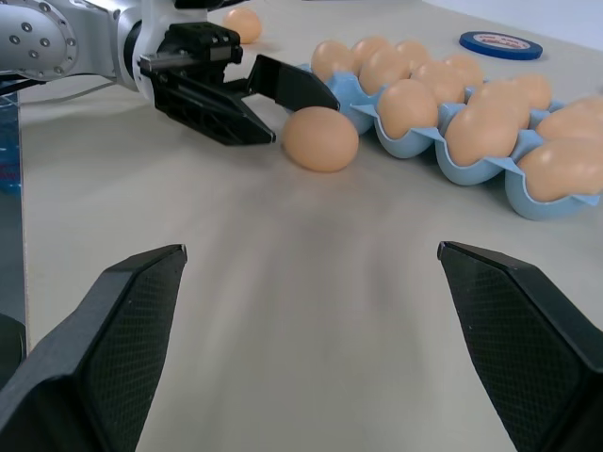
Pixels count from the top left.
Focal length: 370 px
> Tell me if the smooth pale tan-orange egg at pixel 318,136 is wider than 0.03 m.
yep
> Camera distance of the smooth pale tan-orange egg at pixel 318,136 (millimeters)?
232
